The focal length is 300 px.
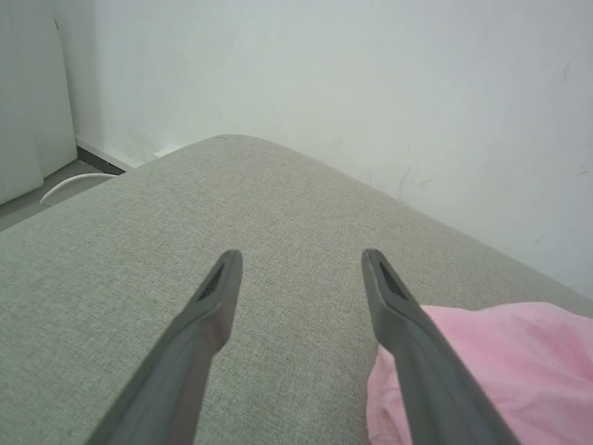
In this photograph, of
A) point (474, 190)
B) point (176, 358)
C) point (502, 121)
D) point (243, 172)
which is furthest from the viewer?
point (474, 190)

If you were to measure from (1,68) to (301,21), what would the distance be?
0.541 metres

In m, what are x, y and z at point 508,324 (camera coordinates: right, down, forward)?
(0.127, 0.061, 0.176)

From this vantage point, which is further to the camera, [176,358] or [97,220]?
[97,220]

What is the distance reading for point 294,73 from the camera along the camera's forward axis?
53.8cm

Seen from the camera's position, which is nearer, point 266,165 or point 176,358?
point 176,358

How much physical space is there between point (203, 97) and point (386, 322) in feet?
2.168

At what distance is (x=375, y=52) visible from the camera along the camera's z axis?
0.472 metres

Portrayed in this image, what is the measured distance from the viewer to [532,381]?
15.5 centimetres

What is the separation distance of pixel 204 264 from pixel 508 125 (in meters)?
0.488

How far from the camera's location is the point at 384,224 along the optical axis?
0.344m

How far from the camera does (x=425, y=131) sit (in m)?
0.502

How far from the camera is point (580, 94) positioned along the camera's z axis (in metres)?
0.393

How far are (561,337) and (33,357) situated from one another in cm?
30.5

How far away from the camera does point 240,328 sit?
7.79 inches

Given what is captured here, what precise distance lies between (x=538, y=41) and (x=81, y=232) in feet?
1.895

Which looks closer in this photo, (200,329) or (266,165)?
(200,329)

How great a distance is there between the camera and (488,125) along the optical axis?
1.508ft

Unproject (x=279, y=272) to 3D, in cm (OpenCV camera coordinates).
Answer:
(-1.3, 3.9, 24.0)

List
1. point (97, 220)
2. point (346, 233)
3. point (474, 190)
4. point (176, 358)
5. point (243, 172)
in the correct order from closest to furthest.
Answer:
point (176, 358) < point (97, 220) < point (346, 233) < point (243, 172) < point (474, 190)

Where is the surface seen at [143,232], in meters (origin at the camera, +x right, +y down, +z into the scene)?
(-0.120, 0.008, 0.246)

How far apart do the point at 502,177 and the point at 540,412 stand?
17.47 inches

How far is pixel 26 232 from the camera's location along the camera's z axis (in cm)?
23.2
